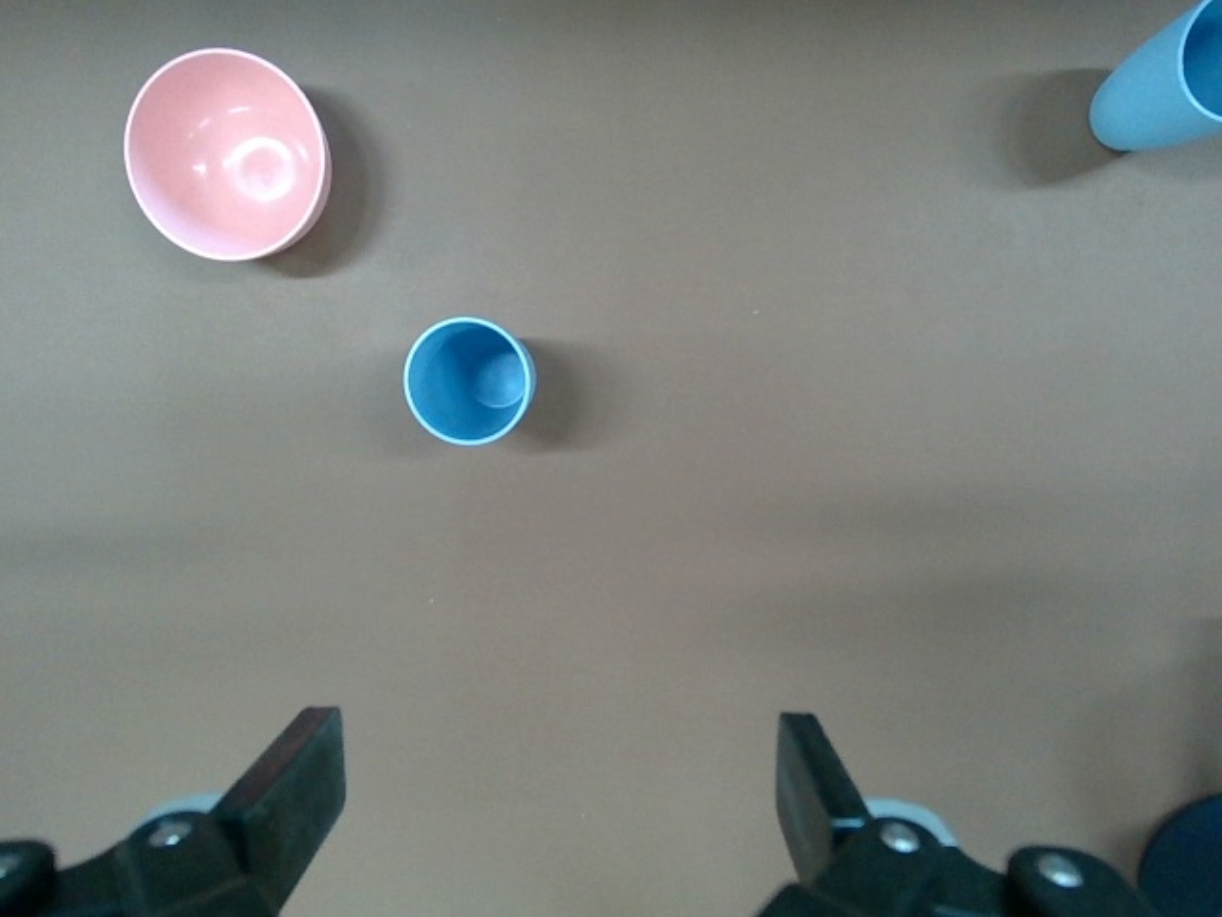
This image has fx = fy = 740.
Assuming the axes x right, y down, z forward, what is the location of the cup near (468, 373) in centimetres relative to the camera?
(-11.0, -6.6, 55.4)
